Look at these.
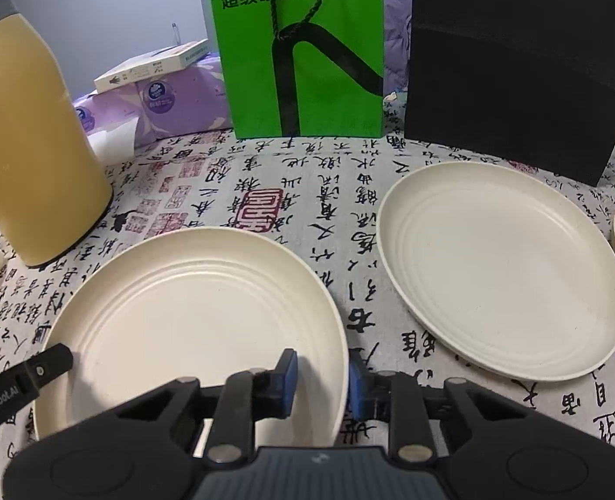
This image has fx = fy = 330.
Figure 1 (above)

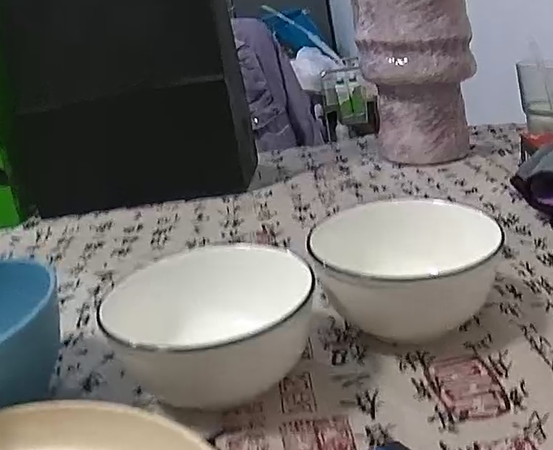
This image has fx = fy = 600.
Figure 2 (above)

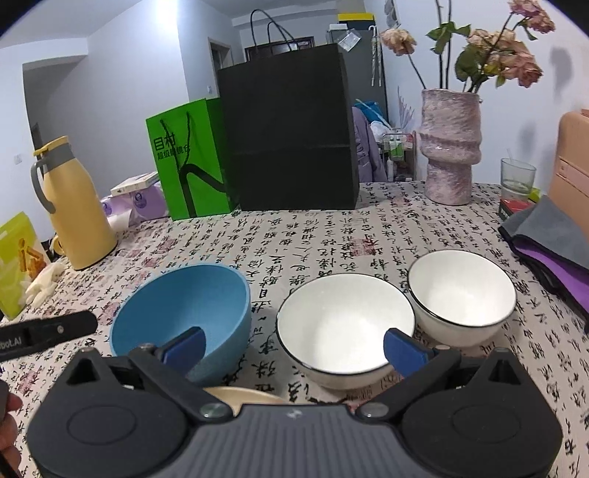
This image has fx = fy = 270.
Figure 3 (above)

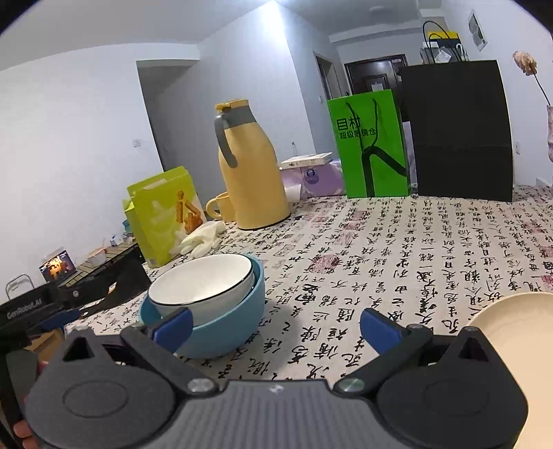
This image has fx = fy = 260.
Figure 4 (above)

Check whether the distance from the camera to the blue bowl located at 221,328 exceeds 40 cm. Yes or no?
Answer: No
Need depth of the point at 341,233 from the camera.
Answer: 49.2 cm
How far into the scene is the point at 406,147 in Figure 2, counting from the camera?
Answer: 69.6 cm
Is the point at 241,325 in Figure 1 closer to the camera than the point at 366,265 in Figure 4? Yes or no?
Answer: Yes
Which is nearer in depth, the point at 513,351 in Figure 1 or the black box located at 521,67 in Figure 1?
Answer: The point at 513,351 in Figure 1
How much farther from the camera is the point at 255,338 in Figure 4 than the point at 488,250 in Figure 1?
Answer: 6.3 cm
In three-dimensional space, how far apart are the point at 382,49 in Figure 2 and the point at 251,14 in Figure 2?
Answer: 269.7 cm
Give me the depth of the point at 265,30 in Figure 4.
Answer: 231.3 cm
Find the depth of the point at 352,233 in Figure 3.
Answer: 46.7 cm
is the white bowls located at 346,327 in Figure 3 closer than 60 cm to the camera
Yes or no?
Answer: Yes
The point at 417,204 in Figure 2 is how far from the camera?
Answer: 40.7 cm
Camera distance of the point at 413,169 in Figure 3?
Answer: 191.4 cm
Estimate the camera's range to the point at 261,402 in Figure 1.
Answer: 9.1 cm
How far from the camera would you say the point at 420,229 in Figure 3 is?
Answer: 43.1 cm
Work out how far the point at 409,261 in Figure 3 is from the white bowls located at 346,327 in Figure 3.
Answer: 16.7 cm
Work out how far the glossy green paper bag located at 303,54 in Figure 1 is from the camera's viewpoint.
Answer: 29.9 cm
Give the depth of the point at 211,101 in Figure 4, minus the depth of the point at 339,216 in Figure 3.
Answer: 266.0 cm
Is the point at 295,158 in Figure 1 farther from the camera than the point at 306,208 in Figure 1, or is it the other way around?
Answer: The point at 295,158 in Figure 1
